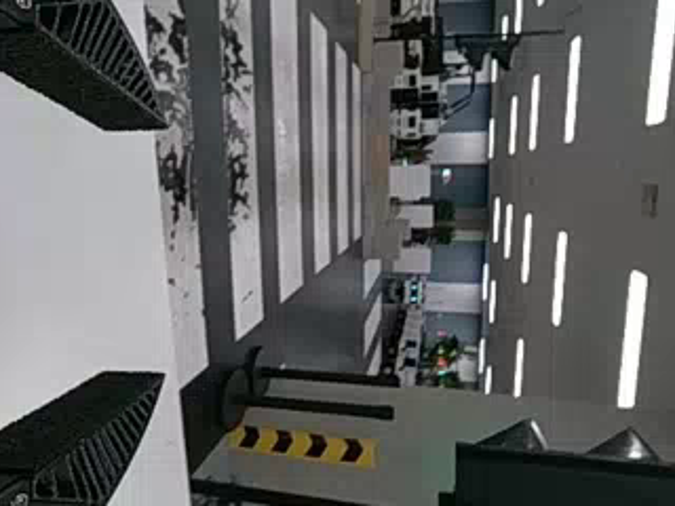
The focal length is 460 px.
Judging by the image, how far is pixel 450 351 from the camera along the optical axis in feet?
35.25

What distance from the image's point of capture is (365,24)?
6.01 m

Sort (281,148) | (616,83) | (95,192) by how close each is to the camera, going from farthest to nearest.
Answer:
(616,83) > (281,148) > (95,192)

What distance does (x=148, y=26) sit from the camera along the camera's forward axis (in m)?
1.72

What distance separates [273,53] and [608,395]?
4.17 m

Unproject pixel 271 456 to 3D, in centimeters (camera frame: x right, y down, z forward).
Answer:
(-36.3, 111.4, 248.8)

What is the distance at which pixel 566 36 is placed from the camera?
6131 millimetres

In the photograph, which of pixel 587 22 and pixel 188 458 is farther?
pixel 587 22

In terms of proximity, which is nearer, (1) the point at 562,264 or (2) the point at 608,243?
(2) the point at 608,243

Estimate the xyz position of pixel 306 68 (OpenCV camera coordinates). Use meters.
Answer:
(-0.253, -1.522, 3.749)

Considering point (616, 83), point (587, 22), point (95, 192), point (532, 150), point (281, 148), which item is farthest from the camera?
point (532, 150)

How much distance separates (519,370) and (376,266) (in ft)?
10.63

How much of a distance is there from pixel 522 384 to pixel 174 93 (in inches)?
317.66

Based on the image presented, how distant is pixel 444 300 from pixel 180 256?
13378 millimetres

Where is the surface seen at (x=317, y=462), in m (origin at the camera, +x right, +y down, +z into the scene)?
(-0.107, 1.120, 2.433)

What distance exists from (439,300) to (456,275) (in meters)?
0.97

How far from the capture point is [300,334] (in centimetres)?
379.3

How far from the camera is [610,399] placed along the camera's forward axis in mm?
4267

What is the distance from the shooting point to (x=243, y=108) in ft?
8.42

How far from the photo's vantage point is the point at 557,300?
20.049ft

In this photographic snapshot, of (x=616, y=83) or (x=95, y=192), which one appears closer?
(x=95, y=192)

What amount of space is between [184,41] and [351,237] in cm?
398.0

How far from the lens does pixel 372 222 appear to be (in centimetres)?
685.8
